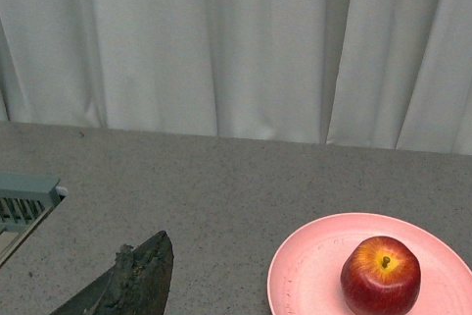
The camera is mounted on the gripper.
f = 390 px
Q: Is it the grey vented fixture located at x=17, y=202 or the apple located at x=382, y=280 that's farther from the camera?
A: The grey vented fixture
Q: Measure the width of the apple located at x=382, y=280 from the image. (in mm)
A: 75mm
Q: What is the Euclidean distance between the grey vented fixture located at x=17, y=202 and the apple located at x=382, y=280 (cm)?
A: 54.9cm
